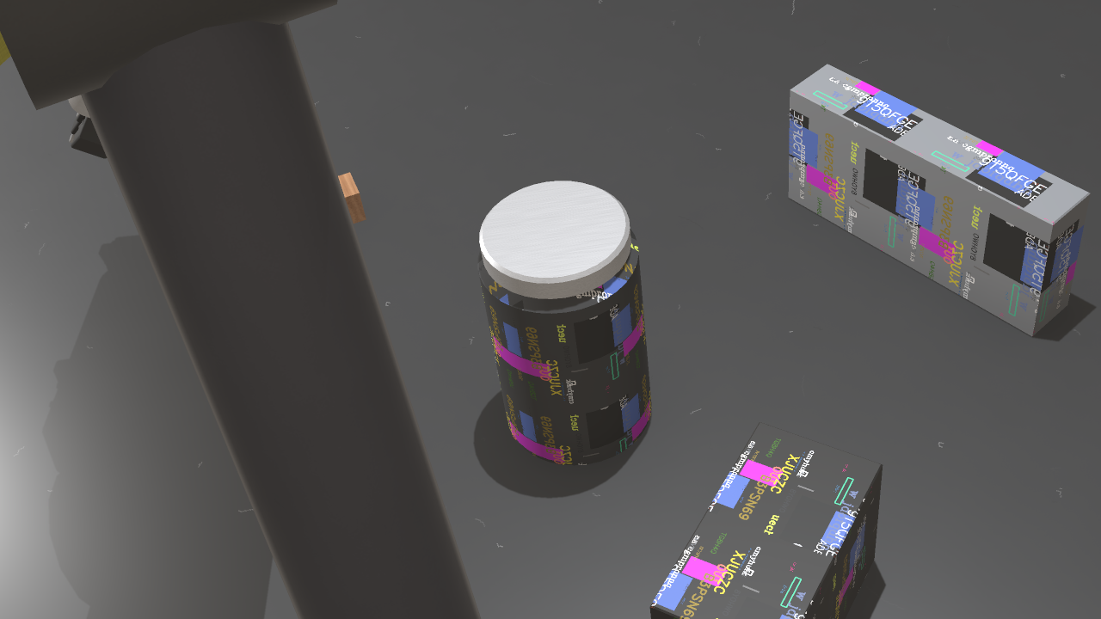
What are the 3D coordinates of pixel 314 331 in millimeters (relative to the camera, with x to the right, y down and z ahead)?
(-71, 7, 439)

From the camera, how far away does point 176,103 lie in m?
0.39

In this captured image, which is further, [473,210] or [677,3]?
[677,3]

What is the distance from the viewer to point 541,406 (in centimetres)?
79.6

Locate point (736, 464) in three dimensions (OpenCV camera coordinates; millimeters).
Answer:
(92, 77, 721)

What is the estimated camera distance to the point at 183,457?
870 mm

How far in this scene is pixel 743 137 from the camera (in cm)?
102.6

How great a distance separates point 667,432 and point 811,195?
21.0cm

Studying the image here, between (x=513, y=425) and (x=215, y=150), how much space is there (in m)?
0.45

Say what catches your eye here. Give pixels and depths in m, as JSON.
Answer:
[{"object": "box", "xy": [936, 198], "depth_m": 0.864}]

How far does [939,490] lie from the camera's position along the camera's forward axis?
79.6 cm

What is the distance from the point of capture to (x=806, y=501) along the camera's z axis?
2.300ft

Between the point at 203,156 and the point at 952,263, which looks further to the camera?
the point at 952,263

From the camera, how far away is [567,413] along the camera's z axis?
0.80 meters

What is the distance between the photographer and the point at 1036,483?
793mm

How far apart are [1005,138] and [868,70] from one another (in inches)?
4.70

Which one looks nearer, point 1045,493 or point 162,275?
point 162,275

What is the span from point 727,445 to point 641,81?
35.3 centimetres
